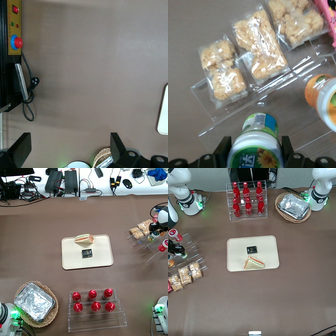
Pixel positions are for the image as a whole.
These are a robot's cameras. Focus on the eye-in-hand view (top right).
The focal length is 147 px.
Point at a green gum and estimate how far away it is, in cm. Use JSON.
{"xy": [253, 159], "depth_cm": 13.0}
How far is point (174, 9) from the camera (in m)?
0.290
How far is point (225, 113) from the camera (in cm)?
31.6
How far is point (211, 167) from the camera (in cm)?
9.3
